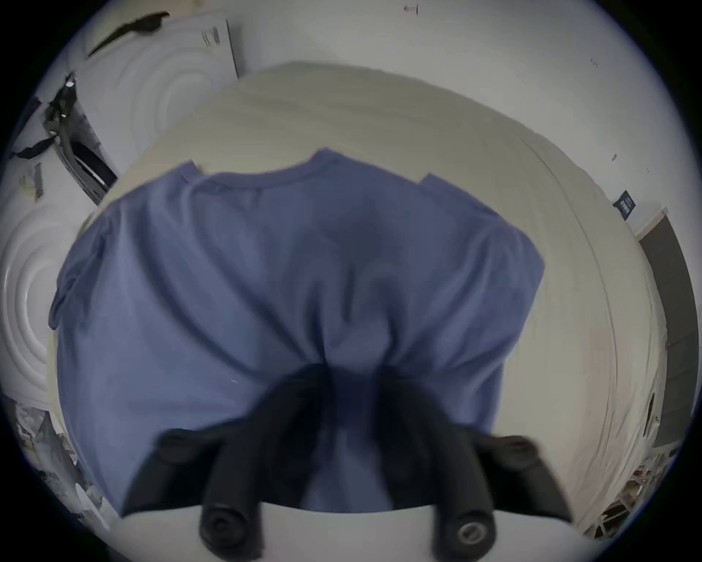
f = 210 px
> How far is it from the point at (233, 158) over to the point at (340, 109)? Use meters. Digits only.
0.18
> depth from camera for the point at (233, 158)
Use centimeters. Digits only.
19
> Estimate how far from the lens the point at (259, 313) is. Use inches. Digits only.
5
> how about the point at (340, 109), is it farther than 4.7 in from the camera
Yes.
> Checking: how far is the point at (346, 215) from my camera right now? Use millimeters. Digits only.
156
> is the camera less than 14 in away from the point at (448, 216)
Yes.
